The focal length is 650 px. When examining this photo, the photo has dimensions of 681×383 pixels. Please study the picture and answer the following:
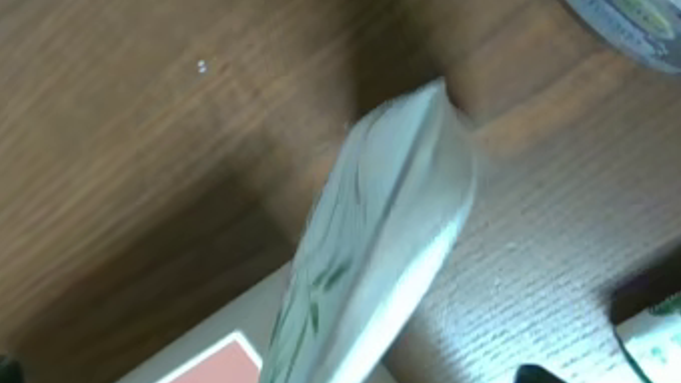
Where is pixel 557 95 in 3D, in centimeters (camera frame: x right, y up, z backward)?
(8.6, 3.9, -27.3)

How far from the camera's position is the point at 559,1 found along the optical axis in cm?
26.6

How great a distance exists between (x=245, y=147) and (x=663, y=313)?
18.2cm

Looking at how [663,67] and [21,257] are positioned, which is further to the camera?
[21,257]

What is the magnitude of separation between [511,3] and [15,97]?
0.789 feet

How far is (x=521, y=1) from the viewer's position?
268mm

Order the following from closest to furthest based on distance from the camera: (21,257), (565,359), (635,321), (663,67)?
(663,67)
(635,321)
(565,359)
(21,257)

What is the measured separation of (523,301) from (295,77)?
138 millimetres

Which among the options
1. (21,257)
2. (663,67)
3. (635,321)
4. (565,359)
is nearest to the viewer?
(663,67)

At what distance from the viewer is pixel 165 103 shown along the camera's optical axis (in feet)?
0.989

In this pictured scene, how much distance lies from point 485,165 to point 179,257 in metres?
0.150

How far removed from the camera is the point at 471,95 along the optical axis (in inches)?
10.95

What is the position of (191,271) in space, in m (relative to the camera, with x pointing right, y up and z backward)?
(-0.074, -0.039, -0.315)

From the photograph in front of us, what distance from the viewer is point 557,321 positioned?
289mm

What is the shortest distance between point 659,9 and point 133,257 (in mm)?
248

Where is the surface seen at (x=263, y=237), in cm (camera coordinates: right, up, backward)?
(-3.7, -2.2, -30.5)

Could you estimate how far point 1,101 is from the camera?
12.45 inches

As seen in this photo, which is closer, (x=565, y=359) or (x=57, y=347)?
(x=565, y=359)

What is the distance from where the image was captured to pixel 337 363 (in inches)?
3.87

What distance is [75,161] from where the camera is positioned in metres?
0.315

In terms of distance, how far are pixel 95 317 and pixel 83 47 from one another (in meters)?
0.139

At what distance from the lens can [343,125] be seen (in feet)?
0.949
